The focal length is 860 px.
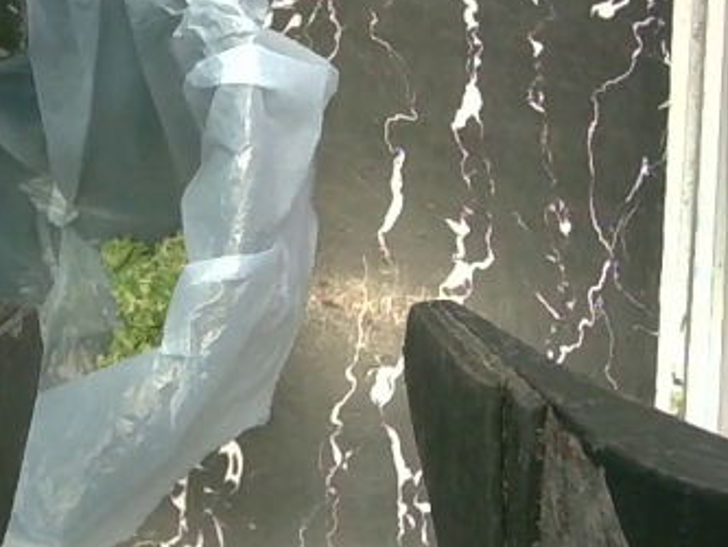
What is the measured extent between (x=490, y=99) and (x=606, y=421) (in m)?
0.422

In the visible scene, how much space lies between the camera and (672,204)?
0.499 metres

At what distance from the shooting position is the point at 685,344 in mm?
500

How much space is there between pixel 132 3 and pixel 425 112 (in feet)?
0.871

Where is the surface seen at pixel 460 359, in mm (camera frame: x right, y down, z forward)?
(12, 11, 114)

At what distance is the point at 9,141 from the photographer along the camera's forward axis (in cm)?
37.9

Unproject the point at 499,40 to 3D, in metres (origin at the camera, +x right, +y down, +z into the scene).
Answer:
(0.077, -0.134, 0.500)

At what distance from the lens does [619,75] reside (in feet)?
1.650

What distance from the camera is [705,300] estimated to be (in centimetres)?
50.8

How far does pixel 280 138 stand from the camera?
0.209 metres

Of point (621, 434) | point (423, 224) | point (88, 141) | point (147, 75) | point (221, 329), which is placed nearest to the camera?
point (621, 434)

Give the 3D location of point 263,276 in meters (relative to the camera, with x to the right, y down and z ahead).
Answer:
(-0.024, 0.001, 0.204)

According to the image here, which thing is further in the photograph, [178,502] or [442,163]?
[442,163]

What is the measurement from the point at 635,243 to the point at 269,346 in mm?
323

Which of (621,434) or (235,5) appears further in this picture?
(235,5)

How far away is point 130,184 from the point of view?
0.391 meters

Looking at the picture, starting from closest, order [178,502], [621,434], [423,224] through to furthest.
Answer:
[621,434], [178,502], [423,224]

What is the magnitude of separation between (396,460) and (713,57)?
298mm

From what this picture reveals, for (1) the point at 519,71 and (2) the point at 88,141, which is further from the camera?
(1) the point at 519,71

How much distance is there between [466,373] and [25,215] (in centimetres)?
37.0

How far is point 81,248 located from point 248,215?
0.273 meters

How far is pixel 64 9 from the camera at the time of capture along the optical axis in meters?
0.254

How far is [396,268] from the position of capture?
1.565ft
